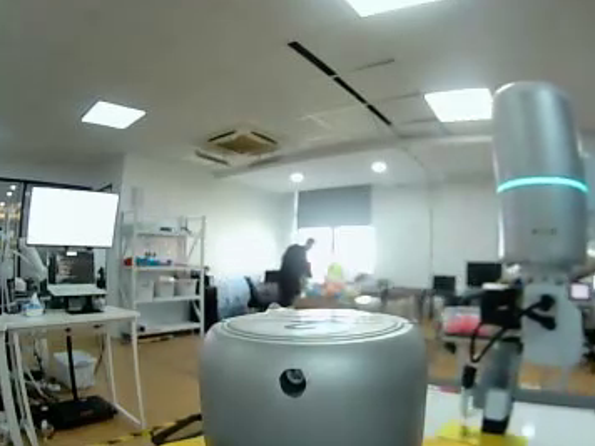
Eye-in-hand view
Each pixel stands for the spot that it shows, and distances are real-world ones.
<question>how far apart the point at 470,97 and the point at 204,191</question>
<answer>409 cm</answer>
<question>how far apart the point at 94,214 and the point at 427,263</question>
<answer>438 cm</answer>
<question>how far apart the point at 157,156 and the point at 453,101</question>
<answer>397 cm</answer>
